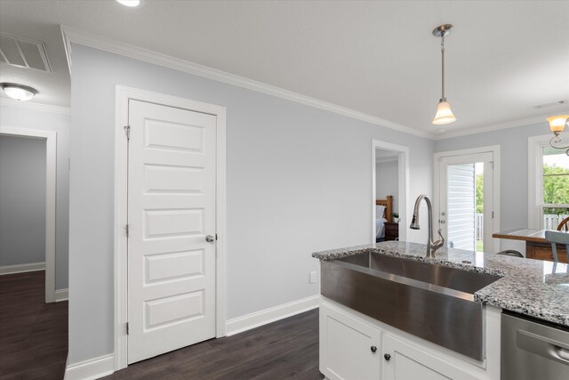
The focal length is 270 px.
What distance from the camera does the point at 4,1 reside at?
1729 millimetres

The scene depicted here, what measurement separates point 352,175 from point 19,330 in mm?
4185

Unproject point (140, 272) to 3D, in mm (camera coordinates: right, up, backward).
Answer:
(-1183, -681, -2264)

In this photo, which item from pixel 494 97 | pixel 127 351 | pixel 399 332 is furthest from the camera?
pixel 494 97

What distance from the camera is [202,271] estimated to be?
8.40ft

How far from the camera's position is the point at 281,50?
7.63ft

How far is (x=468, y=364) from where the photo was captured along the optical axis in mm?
1142

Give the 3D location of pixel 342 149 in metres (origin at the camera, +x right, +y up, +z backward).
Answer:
(0.81, 0.57, -3.84)

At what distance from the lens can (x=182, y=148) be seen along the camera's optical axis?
8.14 ft

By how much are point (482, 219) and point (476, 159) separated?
105 centimetres

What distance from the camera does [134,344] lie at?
2211 millimetres

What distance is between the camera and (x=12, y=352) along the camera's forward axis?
7.83ft

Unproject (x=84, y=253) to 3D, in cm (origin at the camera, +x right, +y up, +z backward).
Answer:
(-151, -48, -207)

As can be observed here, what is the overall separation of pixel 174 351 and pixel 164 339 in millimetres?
150

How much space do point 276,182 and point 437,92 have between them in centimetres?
217

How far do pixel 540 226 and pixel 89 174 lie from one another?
18.8ft

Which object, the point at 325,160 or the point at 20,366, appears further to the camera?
the point at 325,160

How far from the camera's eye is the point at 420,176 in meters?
5.08

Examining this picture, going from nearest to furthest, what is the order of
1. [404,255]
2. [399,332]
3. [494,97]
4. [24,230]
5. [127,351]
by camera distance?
[399,332] < [404,255] < [127,351] < [494,97] < [24,230]

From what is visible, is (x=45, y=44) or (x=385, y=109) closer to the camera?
(x=45, y=44)

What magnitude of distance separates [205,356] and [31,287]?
3.75 metres

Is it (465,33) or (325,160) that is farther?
(325,160)

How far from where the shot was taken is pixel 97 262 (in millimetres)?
2115
